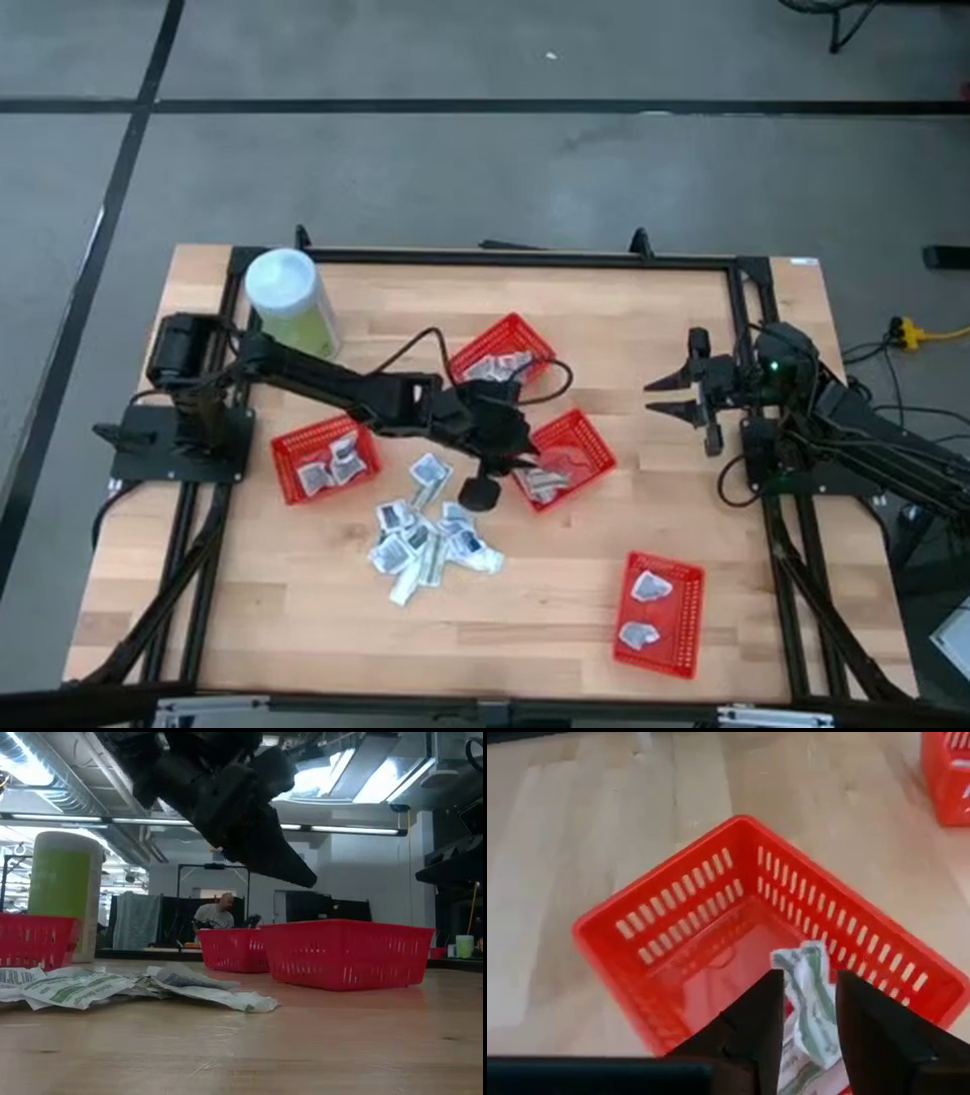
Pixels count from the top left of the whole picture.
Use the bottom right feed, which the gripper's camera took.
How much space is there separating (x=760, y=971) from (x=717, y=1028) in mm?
152

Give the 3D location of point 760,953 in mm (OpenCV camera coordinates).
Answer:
(20, 25, 226)

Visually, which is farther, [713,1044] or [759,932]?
[759,932]

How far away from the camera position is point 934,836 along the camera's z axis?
0.26 meters

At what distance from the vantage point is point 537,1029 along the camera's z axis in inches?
8.90

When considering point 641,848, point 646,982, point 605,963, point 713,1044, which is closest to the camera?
point 713,1044

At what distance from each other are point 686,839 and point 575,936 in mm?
135

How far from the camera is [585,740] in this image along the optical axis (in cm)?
39.6

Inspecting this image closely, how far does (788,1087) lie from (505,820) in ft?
1.05

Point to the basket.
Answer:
(682, 910)

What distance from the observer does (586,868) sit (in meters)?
0.29

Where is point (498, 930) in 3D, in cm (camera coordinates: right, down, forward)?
(-15.6, 1.2, 27.3)

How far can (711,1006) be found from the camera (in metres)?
0.21

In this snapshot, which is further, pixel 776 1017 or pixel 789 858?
pixel 789 858

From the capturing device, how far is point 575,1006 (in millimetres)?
231

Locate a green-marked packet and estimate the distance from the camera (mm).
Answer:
(807, 998), 182 mm

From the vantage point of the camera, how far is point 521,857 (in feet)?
1.02

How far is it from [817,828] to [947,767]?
97 millimetres

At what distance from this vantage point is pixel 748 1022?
71 millimetres
